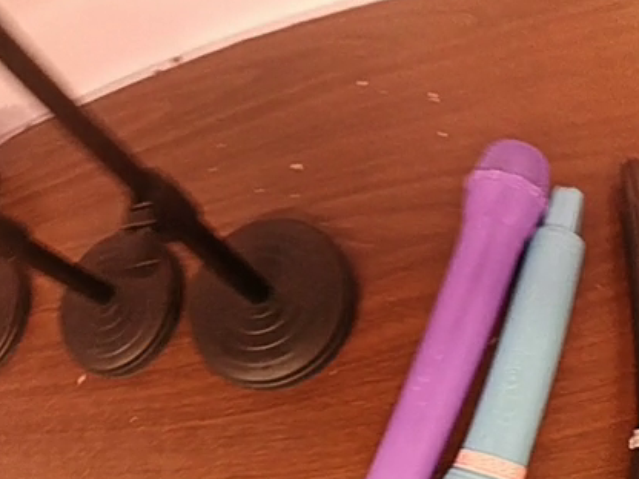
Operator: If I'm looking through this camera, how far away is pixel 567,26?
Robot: 0.366 m
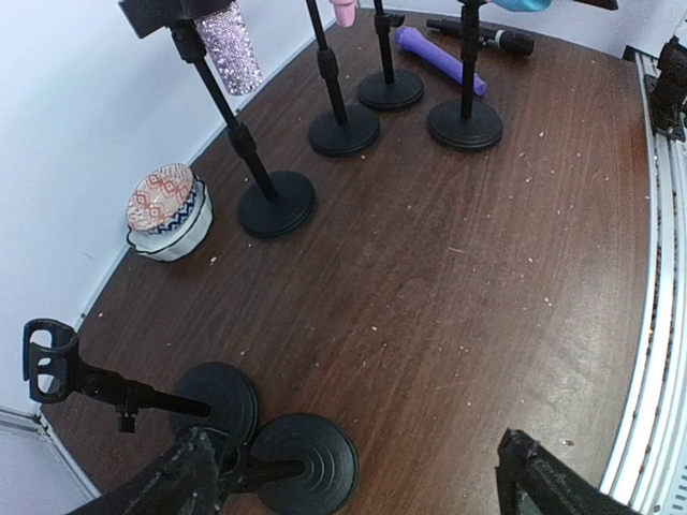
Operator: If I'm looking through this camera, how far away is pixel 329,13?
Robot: 0.754 m
